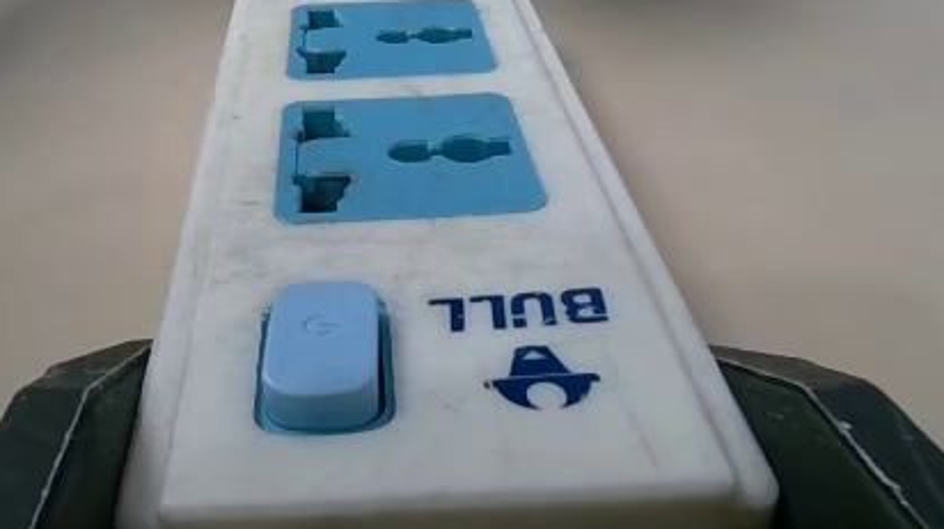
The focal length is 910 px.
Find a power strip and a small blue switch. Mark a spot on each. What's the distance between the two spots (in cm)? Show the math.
Power strip: pixel (445, 438), depth ≈ 7.5 cm
Small blue switch: pixel (324, 328), depth ≈ 8.1 cm
Gap across the image ≈ 1.3 cm
Depth gap = 8.1 − 7.5 = 0.6 cm
Total distance = √(gap across the image² + depth gap²) = √(1.3² + 0.6²) = 1.4 cm
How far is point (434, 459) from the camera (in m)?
0.07
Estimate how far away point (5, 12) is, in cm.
29.2
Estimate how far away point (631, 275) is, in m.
0.09
